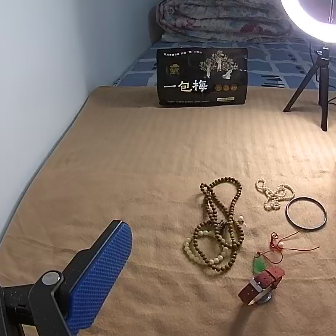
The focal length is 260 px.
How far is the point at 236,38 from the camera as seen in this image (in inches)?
45.71

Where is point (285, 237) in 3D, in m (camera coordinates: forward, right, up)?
(0.345, 0.169, -0.107)

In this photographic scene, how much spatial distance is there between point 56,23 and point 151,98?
0.344m

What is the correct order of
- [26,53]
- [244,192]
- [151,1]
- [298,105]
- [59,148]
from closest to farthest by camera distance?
[244,192] < [26,53] < [59,148] < [298,105] < [151,1]

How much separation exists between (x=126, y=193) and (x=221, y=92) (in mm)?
365

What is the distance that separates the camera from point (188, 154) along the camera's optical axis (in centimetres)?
52.0

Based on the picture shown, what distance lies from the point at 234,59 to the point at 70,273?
24.89 inches

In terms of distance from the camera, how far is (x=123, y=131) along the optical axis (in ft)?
1.999

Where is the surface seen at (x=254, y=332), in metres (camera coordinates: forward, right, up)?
(0.257, 0.091, -0.203)

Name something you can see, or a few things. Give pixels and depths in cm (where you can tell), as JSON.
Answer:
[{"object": "tan blanket", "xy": [150, 159], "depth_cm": 52.3}, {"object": "pale bead bracelet", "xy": [272, 194]}, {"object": "tripod", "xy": [331, 11], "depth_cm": 40.3}, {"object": "red-strapped watch", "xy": [261, 284], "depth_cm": 25.8}, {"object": "brown bead necklace", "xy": [219, 221]}, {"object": "black printed packet", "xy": [203, 77], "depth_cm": 62.5}]

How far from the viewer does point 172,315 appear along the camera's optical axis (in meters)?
0.294

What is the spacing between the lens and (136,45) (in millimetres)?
1080

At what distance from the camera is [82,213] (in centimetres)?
43.7

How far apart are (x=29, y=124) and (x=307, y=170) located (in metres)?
0.589

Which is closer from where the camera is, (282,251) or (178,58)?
(282,251)

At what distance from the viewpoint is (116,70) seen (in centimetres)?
92.0

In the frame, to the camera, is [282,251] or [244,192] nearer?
[282,251]

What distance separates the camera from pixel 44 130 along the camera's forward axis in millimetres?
566
